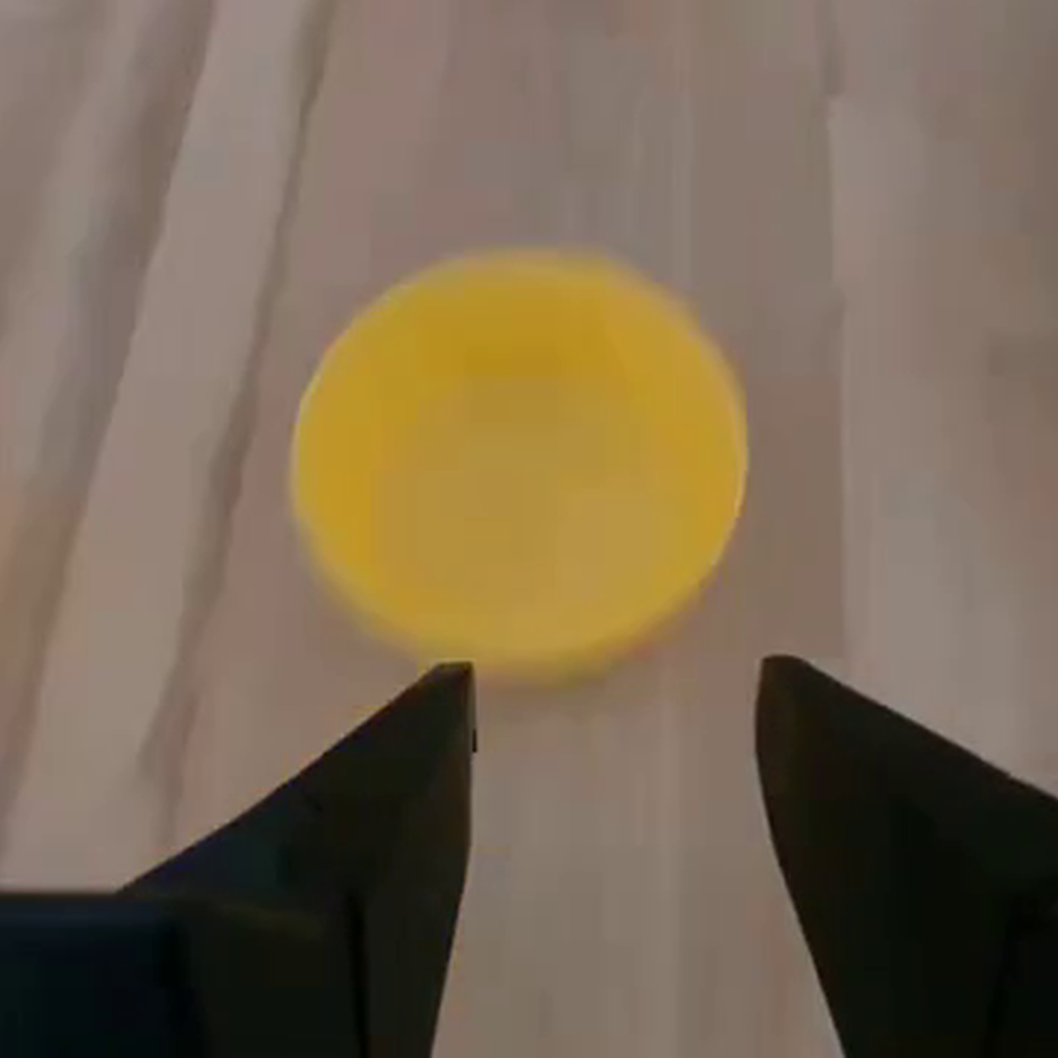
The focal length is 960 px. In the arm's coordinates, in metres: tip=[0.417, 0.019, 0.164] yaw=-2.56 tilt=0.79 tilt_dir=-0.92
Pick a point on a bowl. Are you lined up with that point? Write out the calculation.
Bowl: at (518, 456)
Spot straight below the gripper: (593, 852)
Offset right in the image ≈ -0.020 m
Offset up in the image ≈ 0.116 m
Image right, in the arm's axes = (cos(yaw), sin(yaw)) = (cos(-2.56), sin(-2.56)) = (-0.836, -0.549)
Image up, in the arm's axes = (-sin(yaw), cos(yaw)) = (0.549, -0.836)
Move = offset right * image right + offset up * image up = -0.020 * (-0.836, -0.549) + 0.116 * (0.549, -0.836) = (0.080, -0.086) m
New position = tip + move = (0.417, 0.019) + (0.080, -0.086) = (0.497, -0.067) m
Length of the move = sqrt(0.080^2 + (-0.086)^2) = 0.117 m
Lined up (within 0.02 m)? 0.117 >= 0.02, so no
